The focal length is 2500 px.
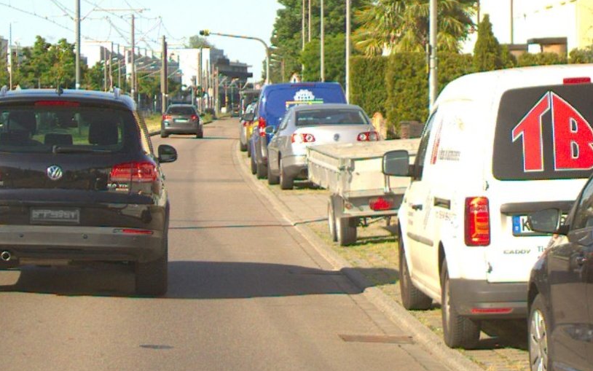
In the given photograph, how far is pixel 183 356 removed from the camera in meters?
15.9

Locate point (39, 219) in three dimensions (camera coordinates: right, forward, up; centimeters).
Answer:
(-195, 1888, -26)

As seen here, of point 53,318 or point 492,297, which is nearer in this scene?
point 492,297

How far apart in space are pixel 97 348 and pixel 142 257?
3.07 metres

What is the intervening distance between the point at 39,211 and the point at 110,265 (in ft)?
2.28

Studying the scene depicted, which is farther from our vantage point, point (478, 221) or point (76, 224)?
point (76, 224)

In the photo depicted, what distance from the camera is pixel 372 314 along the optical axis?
768 inches

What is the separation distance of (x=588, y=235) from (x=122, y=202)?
283 inches

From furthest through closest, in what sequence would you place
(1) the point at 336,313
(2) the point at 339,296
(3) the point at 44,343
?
(2) the point at 339,296
(1) the point at 336,313
(3) the point at 44,343

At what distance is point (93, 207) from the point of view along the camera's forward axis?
751 inches

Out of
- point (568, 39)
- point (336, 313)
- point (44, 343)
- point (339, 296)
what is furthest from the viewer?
point (568, 39)

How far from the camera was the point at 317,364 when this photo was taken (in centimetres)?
1563

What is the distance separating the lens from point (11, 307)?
1909cm

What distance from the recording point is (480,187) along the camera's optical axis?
1573 cm

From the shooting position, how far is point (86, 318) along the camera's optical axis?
721 inches

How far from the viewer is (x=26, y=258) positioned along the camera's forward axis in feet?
63.2

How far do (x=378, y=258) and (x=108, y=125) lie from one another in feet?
21.7

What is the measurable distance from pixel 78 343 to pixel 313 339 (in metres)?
1.77

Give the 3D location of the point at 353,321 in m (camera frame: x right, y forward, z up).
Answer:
(0.43, 18.83, -1.01)

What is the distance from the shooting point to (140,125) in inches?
765

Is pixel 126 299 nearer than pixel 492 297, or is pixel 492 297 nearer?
pixel 492 297

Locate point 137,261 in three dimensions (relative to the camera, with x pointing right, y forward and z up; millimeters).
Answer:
(-1228, 19286, -584)

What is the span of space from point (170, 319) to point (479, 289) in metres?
3.57
